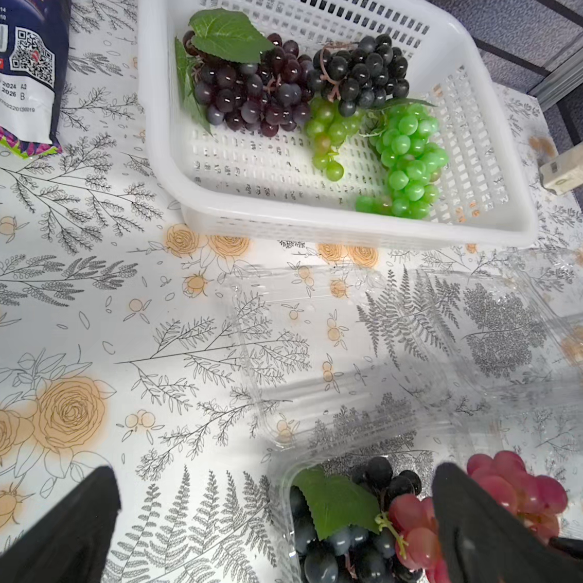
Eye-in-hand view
<question>What is the depth gap between the gripper fingertips and the basket at (246, 184), along the approach direction only? Use cm. Just the number.</question>
<answer>27.2</answer>
<question>my fingertips and the matte green leaf at (184, 62), less than 60 cm apart?</question>
<answer>yes</answer>
<question>Please tell me if, in the camera image, the end effector must shift up or down to be aimed at the basket at (246, 184).</question>
<answer>up</answer>
